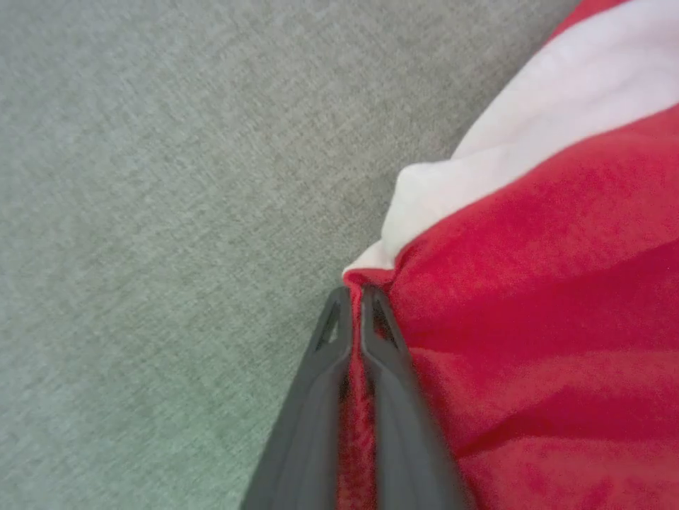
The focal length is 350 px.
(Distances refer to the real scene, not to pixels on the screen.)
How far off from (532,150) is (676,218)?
38 mm

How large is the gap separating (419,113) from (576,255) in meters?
0.057

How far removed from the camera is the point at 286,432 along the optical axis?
62 millimetres

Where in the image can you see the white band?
(556, 120)

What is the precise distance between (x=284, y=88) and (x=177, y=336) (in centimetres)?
7.6

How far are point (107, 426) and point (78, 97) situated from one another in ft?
0.311

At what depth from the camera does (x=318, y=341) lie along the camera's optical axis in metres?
0.083

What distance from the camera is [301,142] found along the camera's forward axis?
101 mm

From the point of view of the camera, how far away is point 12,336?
101 mm

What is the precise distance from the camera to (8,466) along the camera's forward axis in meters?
0.099

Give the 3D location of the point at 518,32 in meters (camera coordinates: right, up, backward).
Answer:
(0.053, 0.067, -0.101)

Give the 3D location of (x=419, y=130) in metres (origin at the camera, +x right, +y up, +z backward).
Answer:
(0.023, 0.036, -0.100)

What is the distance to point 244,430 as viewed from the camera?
3.81 inches

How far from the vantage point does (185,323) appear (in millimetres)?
99

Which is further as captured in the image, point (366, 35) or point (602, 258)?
point (366, 35)

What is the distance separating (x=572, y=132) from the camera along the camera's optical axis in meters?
0.084

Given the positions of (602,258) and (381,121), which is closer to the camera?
(602,258)
